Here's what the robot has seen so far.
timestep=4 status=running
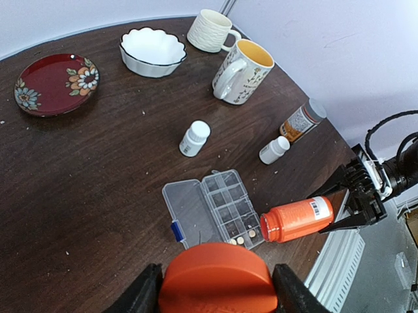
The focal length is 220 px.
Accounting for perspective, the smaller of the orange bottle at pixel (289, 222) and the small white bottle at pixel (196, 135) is the small white bottle.
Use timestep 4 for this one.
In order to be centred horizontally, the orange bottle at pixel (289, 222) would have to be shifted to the left.
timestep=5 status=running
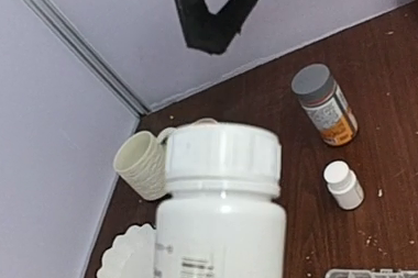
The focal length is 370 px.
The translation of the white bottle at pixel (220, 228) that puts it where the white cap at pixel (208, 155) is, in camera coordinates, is 0.3 centimeters left, 1.5 centimeters up and 0.6 centimeters forward.
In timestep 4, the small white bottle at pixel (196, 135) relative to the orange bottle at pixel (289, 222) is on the left.
